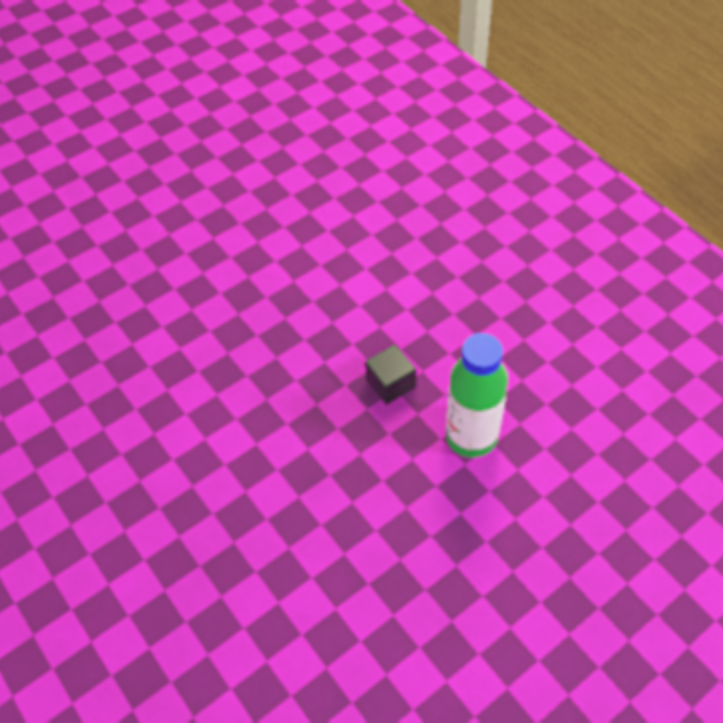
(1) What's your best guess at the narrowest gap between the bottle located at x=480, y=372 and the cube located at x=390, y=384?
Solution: 4.4 cm
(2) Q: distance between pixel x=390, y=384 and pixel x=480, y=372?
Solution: 12.3 cm
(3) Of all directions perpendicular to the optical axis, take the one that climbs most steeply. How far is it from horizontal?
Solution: 34 degrees
